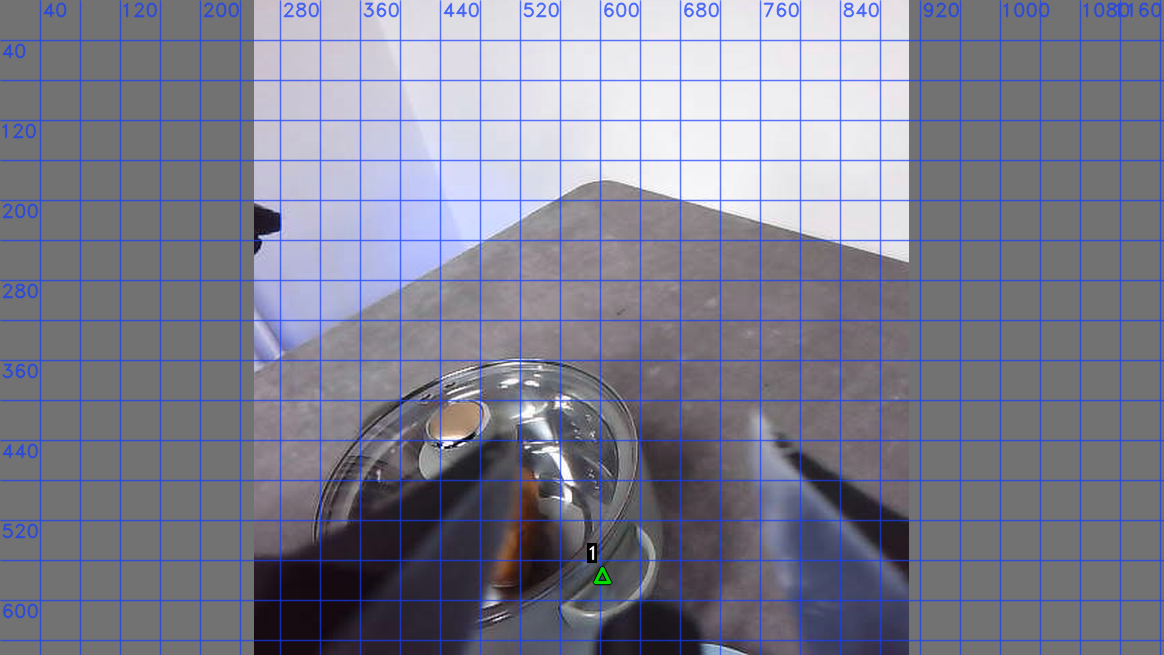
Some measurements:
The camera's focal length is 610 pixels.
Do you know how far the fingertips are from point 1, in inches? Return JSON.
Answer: {"answer_in": 11.8}
